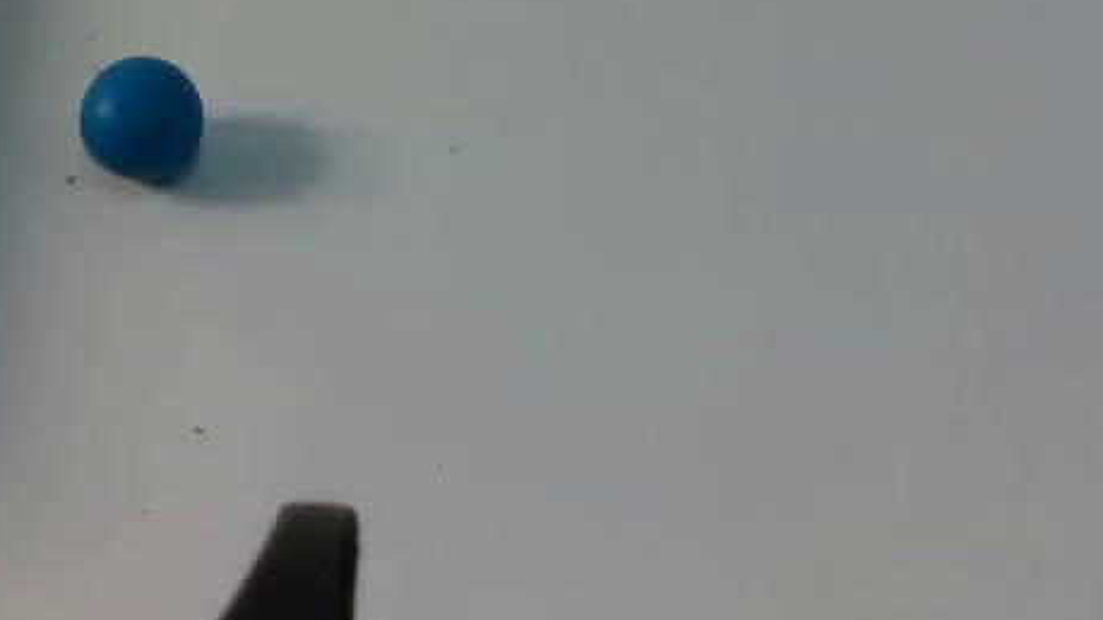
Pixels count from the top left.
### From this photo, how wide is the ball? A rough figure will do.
About 39 millimetres.

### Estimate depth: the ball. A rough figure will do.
About 461 millimetres.

